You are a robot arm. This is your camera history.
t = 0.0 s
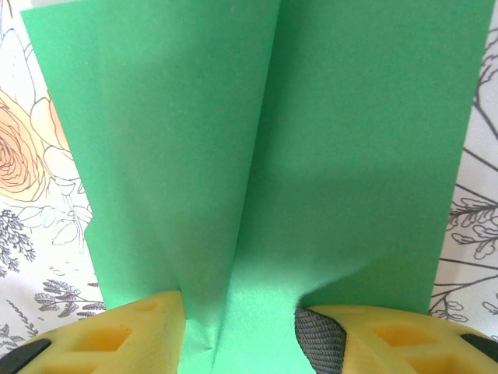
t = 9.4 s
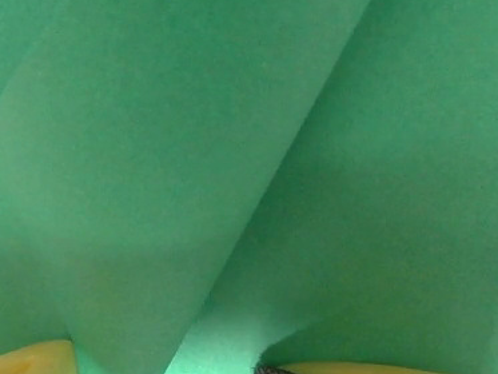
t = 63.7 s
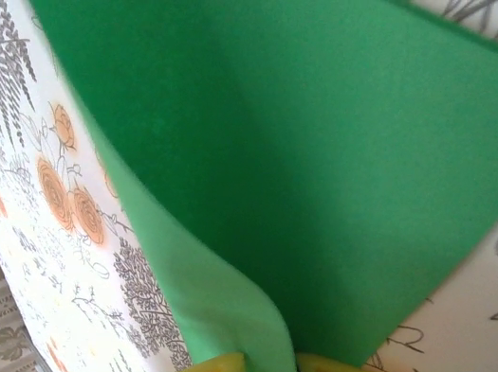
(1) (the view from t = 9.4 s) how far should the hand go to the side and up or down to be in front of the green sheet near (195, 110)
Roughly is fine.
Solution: Needs 0 millimeters right and 49 millimeters up to point at the green sheet near (195, 110).
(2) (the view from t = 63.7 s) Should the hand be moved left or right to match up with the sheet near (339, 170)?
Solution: Easy: right.
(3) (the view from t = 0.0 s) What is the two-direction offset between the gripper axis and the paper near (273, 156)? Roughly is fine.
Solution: Roughly 4 millimeters right and 49 millimeters up.
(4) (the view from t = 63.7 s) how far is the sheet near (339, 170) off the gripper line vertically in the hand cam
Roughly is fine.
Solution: 53 millimeters up in the wrist view.
